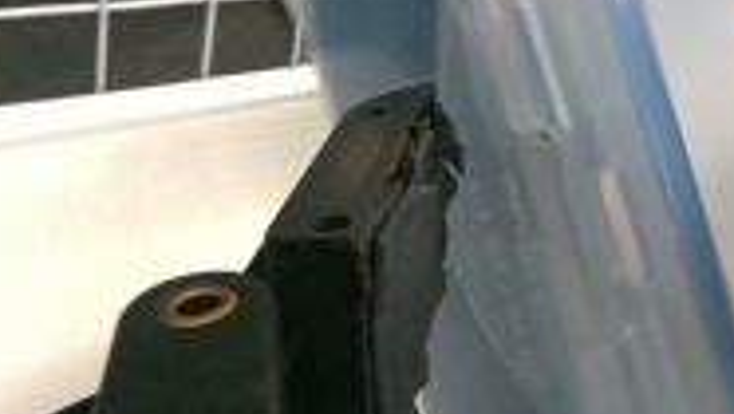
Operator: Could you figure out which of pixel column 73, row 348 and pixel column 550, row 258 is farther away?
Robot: Pixel column 73, row 348
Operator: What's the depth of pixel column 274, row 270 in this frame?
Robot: 8.2 centimeters
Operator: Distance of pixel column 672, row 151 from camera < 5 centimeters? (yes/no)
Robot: No
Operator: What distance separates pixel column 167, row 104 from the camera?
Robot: 21.8 centimeters
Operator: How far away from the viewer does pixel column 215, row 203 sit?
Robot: 20.2 centimeters
